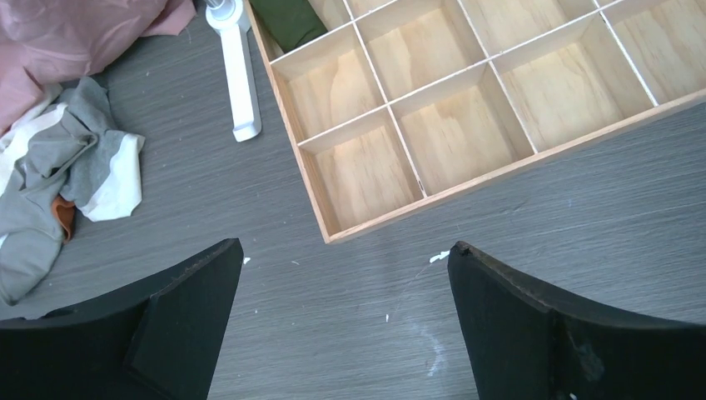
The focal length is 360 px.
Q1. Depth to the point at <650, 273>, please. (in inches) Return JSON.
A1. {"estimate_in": 13.5}

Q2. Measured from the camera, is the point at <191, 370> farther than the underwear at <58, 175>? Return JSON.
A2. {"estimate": false}

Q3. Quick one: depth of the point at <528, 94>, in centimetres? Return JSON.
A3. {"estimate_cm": 38.7}

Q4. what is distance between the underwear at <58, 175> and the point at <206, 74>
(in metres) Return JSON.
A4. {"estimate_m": 0.237}

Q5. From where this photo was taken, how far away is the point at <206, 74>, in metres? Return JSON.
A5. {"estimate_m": 0.494}

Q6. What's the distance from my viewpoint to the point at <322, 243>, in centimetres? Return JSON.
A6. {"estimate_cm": 42.5}

